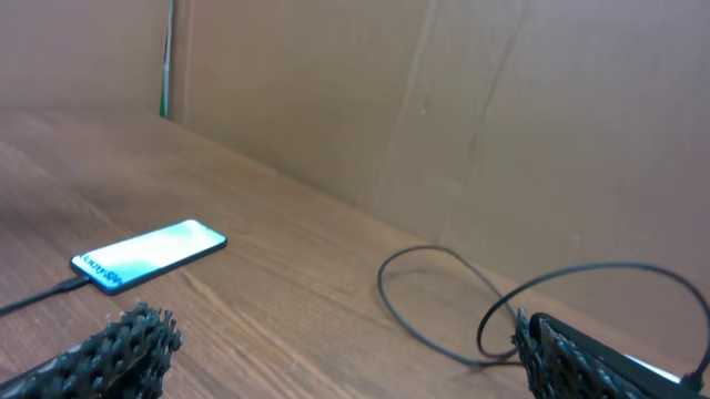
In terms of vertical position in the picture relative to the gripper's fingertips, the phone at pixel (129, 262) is further up.
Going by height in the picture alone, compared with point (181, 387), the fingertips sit higher.
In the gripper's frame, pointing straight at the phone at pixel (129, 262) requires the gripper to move down.
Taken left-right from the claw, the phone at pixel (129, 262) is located 247 mm left.
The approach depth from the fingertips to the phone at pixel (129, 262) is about 256 mm.
